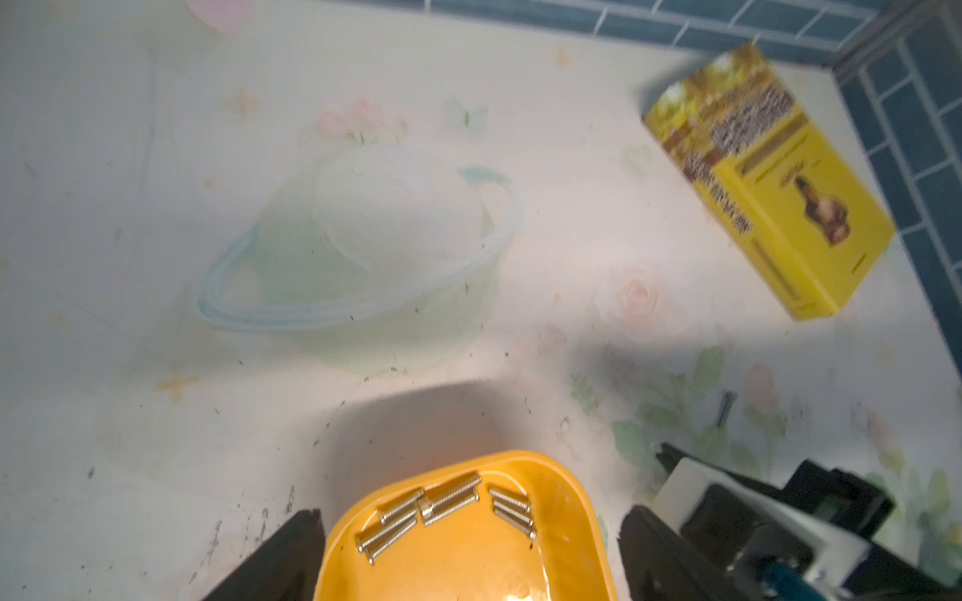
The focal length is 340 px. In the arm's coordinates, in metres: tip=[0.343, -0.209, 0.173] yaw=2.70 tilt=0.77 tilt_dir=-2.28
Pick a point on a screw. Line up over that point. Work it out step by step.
Screw: pixel (406, 527)
Going straight down, the gripper lands at: (413, 455)
Offset right in the image ≈ -0.004 m
Offset up in the image ≈ -0.044 m
Image right, in the arm's axes = (cos(yaw), sin(yaw)) = (cos(2.70), sin(2.70)) = (-0.904, 0.427)
Image up, in the arm's axes = (-sin(yaw), cos(yaw)) = (-0.427, -0.904)
Move = offset right * image right + offset up * image up = -0.004 * (-0.904, 0.427) + (-0.044) * (-0.427, -0.904) = (0.022, 0.038) m
Target = tip + move = (0.343, -0.209) + (0.022, 0.038) = (0.365, -0.171) m
Length of the move = sqrt(0.022^2 + 0.038^2) = 0.044 m
Lined up already (within 0.02 m)? 0.044 >= 0.02, so no
